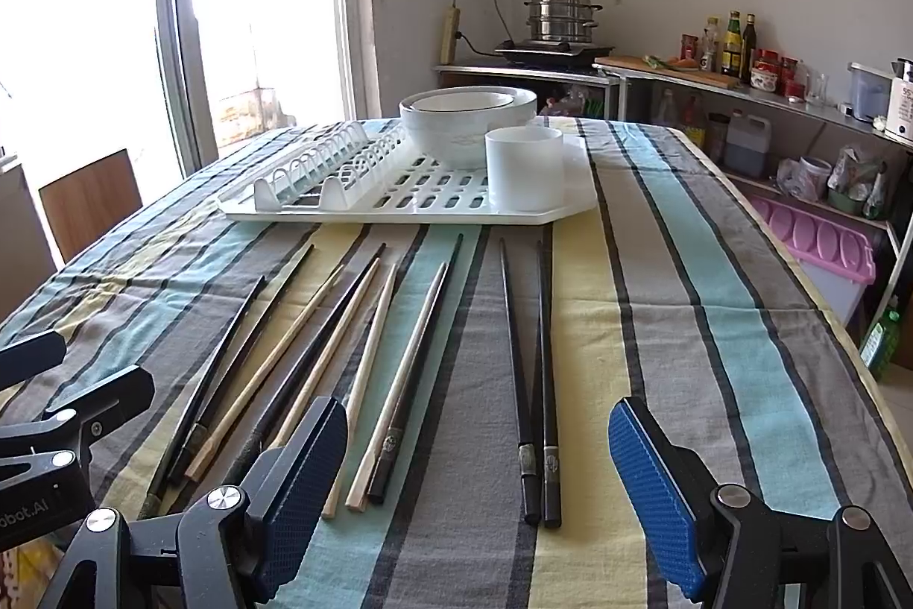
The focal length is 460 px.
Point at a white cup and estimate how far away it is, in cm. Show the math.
Pixel: (525, 159)
Endpoints: (487, 170), (563, 167)
Apparent size = sqrt((563 - 487)**2 + (170 - 167)**2) = 76 px
Real size ~ 6.3 cm
Depth = focal length * real size / apparent size = 460 * 6.3 / 76 = 38.1 cm
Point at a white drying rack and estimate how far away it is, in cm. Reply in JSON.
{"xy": [372, 179], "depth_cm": 46.1}
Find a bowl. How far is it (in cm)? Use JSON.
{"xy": [446, 125], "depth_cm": 44.3}
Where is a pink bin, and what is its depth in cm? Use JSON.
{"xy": [835, 253], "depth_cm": 107.0}
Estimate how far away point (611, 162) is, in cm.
53.4
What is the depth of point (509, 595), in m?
0.140
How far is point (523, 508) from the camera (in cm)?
17.3
